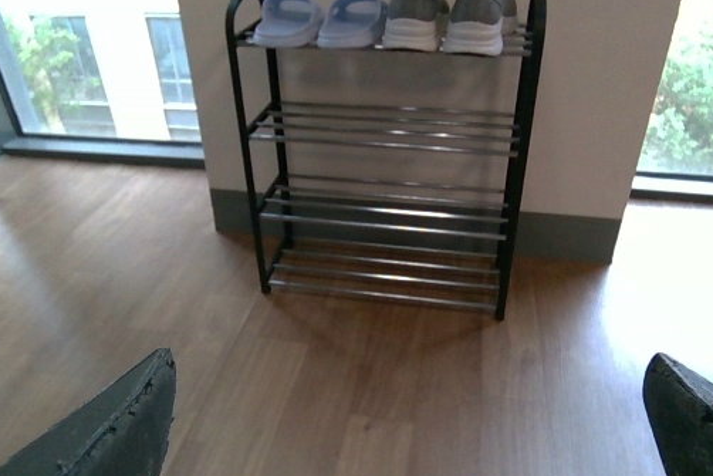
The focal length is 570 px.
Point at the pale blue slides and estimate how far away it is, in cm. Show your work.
Position in the image: (318, 20)
Edge pixels: (261, 13), (317, 31)
Size in pixels = √((317 − 261)² + (31 − 13)²) = 59 px
Actual size ≈ 10.0 cm
Depth = focal length × actual size ÷ size in pixels = 570 × 10.0 ÷ 59 = 96.6 cm
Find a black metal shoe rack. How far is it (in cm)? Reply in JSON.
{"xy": [523, 128], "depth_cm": 95.6}
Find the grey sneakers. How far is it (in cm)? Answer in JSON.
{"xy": [477, 2], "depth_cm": 84.1}
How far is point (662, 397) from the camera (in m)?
0.094
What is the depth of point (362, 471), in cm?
81.6
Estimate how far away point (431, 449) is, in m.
0.843
